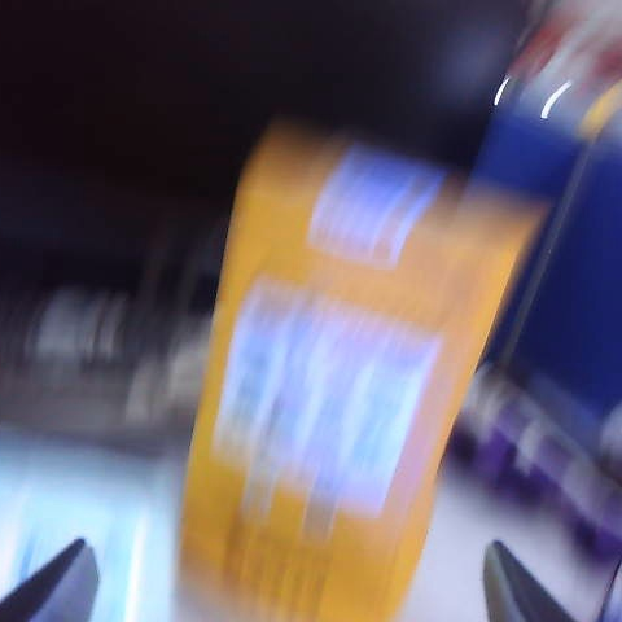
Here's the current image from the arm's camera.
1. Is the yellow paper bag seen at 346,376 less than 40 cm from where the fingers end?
yes
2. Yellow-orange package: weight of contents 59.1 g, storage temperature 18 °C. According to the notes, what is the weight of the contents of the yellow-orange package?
The contents weigh 59.1 g.
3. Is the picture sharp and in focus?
No, the picture is badly blurred.
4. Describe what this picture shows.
A motion-blurred view past two dark gripper fingers shows a tilted yellow-orange package with pale labels, with a blue object to the right and a dark background.
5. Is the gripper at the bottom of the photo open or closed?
Open
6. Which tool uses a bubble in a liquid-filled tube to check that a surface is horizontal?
A spirit level
